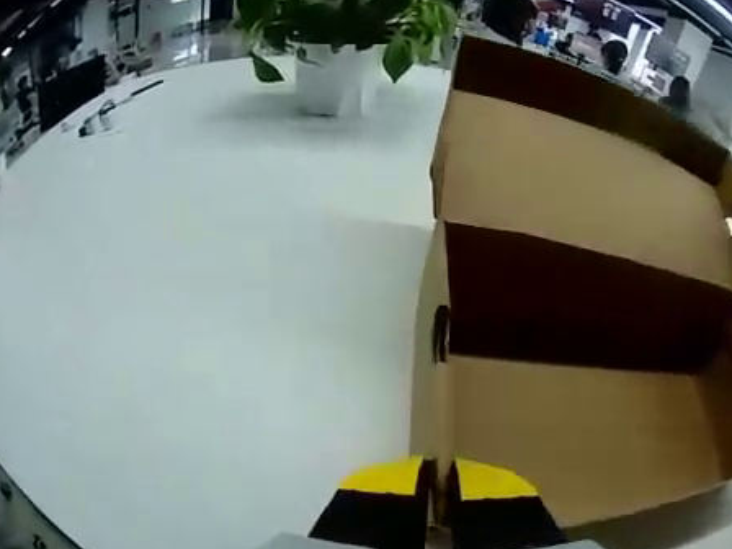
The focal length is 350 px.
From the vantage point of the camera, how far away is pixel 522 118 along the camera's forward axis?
0.239 m

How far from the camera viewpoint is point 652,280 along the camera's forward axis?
175 millimetres

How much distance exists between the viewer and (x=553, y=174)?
217 millimetres

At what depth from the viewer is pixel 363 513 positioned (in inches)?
2.74

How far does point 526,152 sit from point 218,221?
0.289m

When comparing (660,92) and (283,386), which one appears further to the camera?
(660,92)

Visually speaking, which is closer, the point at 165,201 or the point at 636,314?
the point at 636,314

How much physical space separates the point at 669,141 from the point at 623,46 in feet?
7.901

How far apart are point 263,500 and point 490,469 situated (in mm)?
141

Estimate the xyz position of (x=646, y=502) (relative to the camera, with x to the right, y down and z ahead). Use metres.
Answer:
(0.178, 0.153, 0.133)

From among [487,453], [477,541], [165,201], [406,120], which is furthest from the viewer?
[406,120]

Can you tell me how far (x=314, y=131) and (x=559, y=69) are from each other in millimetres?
356

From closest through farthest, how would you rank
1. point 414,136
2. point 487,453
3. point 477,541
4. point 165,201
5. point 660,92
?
point 477,541 → point 487,453 → point 165,201 → point 414,136 → point 660,92

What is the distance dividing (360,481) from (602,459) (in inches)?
7.18

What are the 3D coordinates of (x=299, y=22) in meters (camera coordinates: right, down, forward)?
(-0.107, -0.329, 0.360)

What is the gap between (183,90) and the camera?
27.67 inches

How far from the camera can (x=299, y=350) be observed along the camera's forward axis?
0.231 m

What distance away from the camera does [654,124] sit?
0.215m

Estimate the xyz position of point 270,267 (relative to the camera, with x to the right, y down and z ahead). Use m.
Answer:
(-0.082, -0.007, 0.285)

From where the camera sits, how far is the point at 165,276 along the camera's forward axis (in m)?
0.274

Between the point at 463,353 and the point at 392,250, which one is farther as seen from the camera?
the point at 392,250

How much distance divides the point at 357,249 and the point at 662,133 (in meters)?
0.317

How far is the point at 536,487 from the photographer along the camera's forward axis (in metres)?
0.154
